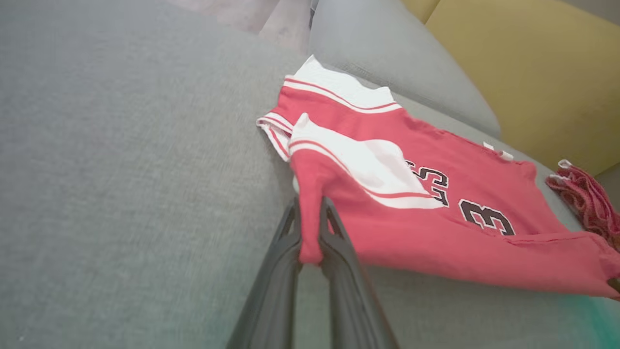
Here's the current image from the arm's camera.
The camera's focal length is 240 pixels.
Input: Estimate the camera's range to point (103, 318).
Output: around 11.4 cm
Input: Point (233, 49) from point (103, 318), distance?
Output: around 29.6 cm
Input: Can you tell if point (233, 49) is closer to the camera than point (552, 37)? (Y/N)
Output: Y
Input: So how far away from us is point (534, 235) in this picture?
Output: around 25.7 cm
Input: Point (248, 61) or point (95, 198), farther from camera?
Output: point (248, 61)
Input: Guess how far point (230, 268) is from the lens.
Output: around 14.6 cm
Input: How far would I have to move to get from point (230, 268) to point (534, 235) in a straight line?
Output: around 32.2 cm
Input: Could you tell me how far apart point (552, 37) and point (95, 198) really are?
Output: around 110.3 cm
